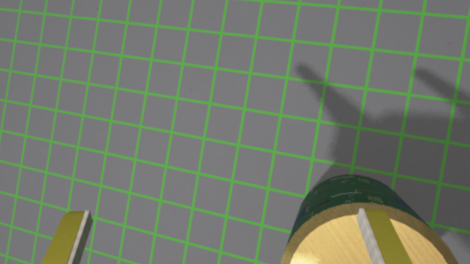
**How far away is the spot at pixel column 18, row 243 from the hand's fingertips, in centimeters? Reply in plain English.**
The gap from the gripper tips to the spot at pixel column 18, row 243 is around 30.9 centimeters.

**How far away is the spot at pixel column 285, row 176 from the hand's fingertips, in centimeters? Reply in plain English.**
The gap from the gripper tips to the spot at pixel column 285, row 176 is around 18.7 centimeters.

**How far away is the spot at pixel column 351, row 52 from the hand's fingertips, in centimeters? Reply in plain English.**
The gap from the gripper tips to the spot at pixel column 351, row 52 is around 20.4 centimeters.

